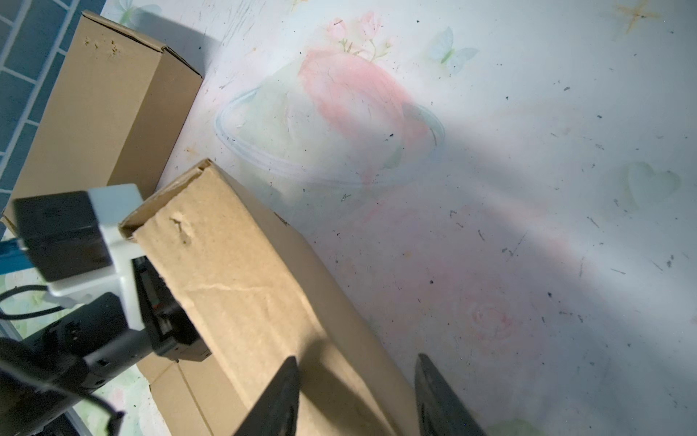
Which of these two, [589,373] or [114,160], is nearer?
[589,373]

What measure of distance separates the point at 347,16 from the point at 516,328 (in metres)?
0.34

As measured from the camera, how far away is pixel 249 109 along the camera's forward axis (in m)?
0.30

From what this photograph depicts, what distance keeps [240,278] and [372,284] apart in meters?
0.16

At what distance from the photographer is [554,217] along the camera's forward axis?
213 mm

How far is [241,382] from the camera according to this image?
10.1 cm

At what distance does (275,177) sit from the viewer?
0.935 ft

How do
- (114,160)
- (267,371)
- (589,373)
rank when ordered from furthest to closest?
(114,160), (589,373), (267,371)

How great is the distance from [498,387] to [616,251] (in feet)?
0.47

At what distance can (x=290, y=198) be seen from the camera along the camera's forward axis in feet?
0.91

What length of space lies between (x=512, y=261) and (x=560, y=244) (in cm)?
3.9

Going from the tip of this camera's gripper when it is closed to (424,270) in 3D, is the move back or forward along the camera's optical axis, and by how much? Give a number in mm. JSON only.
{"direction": "forward", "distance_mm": 142}

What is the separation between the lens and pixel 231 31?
12.54 inches

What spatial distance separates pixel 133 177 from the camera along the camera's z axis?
301 mm

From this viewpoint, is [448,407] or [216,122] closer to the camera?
[448,407]

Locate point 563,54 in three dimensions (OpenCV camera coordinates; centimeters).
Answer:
(18.8, -14.6, 22.1)

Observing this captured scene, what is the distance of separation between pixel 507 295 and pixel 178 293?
0.790 feet

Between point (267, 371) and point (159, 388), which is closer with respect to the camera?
point (267, 371)

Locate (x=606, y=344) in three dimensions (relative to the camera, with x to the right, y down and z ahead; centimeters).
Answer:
(20.3, 8.7, 19.7)

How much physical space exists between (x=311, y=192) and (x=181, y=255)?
0.17 meters

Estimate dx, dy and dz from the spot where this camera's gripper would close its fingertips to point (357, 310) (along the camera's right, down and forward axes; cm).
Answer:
(0.4, 2.8, 15.4)

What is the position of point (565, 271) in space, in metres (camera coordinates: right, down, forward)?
(0.178, 0.034, 0.208)

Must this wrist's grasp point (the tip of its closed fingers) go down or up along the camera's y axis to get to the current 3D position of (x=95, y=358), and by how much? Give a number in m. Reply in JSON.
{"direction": "down", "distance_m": 0.033}

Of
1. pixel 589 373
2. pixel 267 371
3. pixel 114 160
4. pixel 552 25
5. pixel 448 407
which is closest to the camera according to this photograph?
pixel 448 407

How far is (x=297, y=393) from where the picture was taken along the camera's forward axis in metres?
0.09

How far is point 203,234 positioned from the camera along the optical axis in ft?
0.36

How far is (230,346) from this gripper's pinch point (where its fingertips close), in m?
0.05
